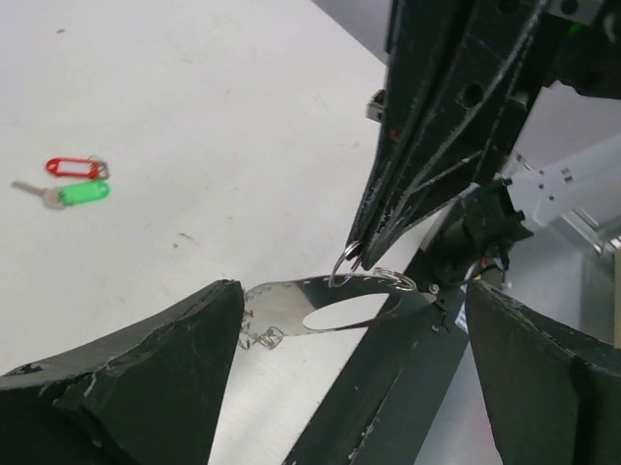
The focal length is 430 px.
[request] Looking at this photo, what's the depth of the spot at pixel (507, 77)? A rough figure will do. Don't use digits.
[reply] One hundred seventy-five millimetres.
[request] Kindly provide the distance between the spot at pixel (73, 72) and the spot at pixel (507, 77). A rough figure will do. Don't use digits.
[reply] Five hundred thirty-three millimetres.
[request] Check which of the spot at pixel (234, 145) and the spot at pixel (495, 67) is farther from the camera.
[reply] The spot at pixel (234, 145).
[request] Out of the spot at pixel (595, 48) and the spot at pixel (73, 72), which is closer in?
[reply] The spot at pixel (595, 48).
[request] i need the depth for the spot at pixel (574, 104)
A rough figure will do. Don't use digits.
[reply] Six hundred sixty-six millimetres.
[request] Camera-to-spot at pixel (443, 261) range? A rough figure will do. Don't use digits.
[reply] Five hundred ninety-four millimetres.
